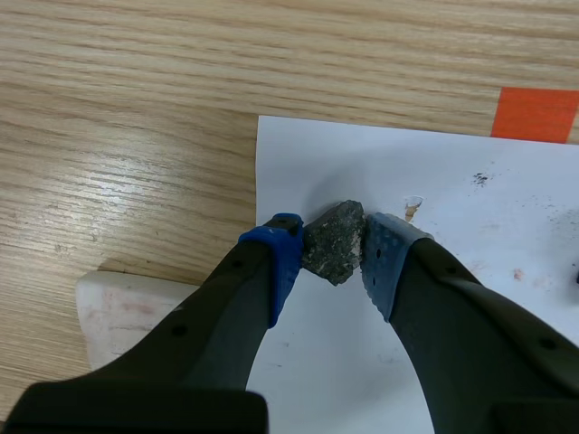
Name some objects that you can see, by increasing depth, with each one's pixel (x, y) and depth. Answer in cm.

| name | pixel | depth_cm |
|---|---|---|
| orange tape | [523, 114] | 9.8 |
| white paper sheet | [508, 210] | 11.0 |

